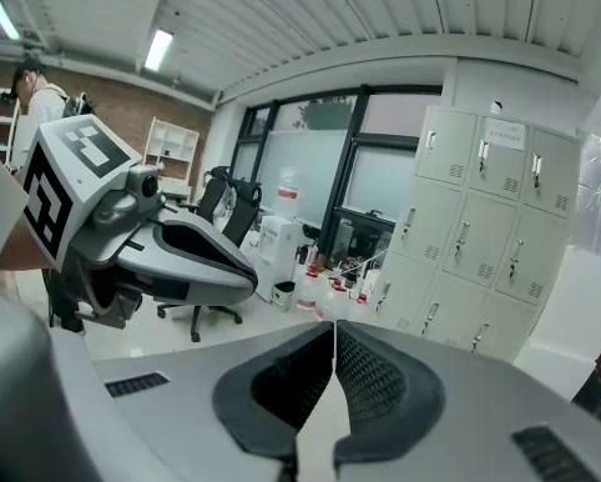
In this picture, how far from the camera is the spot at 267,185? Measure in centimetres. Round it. ~307 centimetres
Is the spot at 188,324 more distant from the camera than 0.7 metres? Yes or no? Yes
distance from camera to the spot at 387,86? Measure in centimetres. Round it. ~163 centimetres
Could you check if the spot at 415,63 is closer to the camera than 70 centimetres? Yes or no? No
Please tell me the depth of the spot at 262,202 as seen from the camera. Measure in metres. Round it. ~3.15 metres
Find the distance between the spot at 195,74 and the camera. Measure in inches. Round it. ~114 inches
